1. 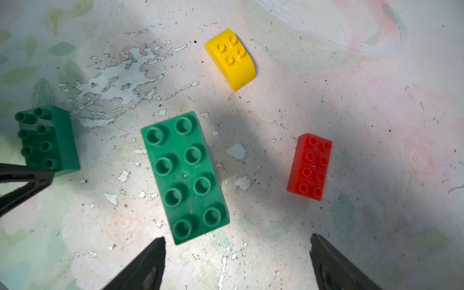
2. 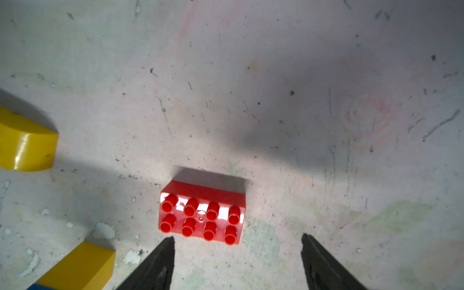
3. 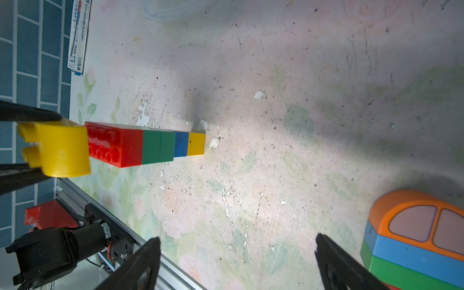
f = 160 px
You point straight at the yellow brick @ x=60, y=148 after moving 11.4 cm left and 4.1 cm up.
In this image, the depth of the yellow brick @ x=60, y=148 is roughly 10.7 cm.
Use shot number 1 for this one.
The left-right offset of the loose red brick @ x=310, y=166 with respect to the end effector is 8.2 cm right.
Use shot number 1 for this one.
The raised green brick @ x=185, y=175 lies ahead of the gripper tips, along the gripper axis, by 1.2 cm.
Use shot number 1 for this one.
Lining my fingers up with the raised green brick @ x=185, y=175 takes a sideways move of 2.7 cm left.
